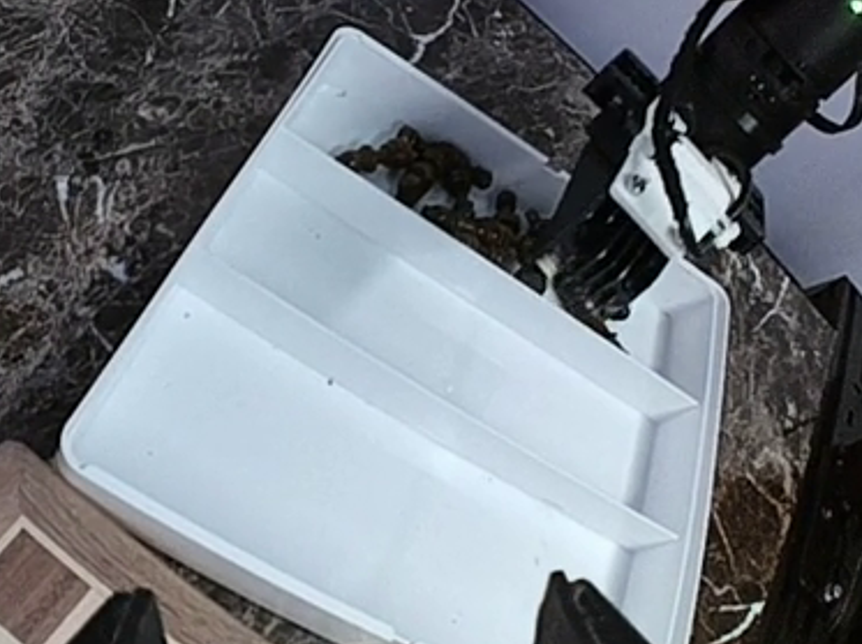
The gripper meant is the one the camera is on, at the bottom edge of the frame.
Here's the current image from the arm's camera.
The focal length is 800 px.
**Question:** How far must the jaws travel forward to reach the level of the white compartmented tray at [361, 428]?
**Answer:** 203 millimetres

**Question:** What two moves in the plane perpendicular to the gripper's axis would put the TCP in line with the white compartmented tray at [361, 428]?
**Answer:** right 9 millimetres, then down 135 millimetres

